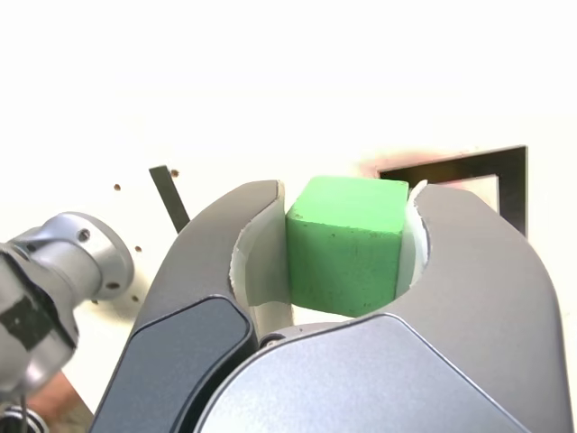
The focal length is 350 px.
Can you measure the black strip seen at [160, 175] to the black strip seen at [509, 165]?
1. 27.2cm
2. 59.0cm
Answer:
1
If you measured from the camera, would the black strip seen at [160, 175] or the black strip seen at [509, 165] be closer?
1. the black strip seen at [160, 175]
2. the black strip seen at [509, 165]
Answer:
2
